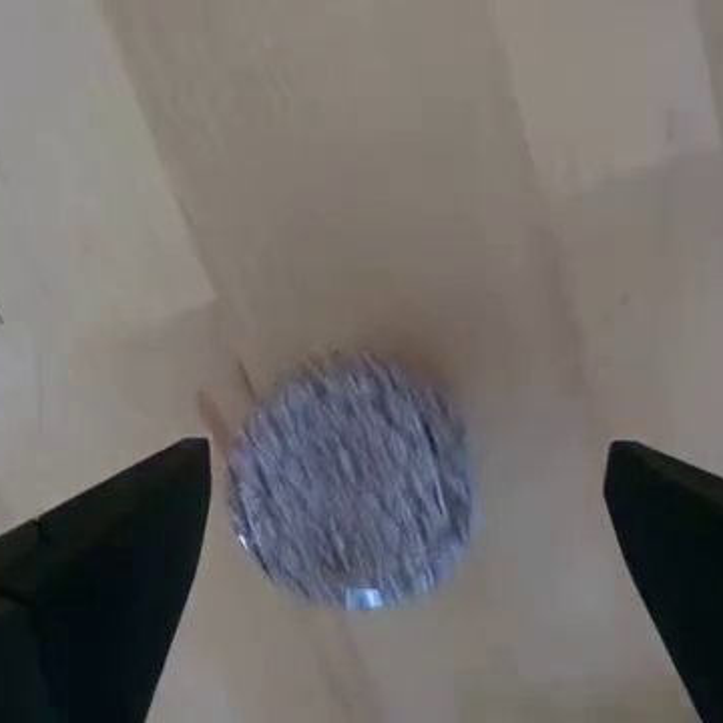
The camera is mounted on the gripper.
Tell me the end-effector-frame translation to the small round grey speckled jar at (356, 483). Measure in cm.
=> Move the gripper 1.0 cm left, 2.7 cm down and 4.0 cm forward.
